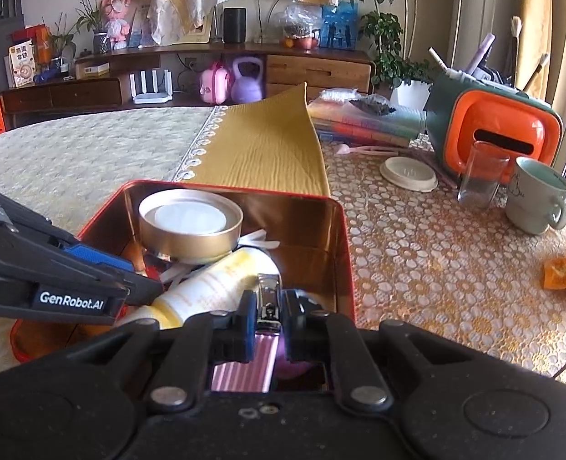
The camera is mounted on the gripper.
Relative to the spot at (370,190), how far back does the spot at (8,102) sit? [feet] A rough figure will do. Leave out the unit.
4
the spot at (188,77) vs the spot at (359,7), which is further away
spot at (188,77)
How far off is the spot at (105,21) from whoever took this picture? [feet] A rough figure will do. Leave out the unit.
5
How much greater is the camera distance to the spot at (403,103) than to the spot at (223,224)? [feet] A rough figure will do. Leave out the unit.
4
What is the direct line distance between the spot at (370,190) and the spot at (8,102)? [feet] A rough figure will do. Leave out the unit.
9
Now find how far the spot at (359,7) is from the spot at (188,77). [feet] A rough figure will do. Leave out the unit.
4
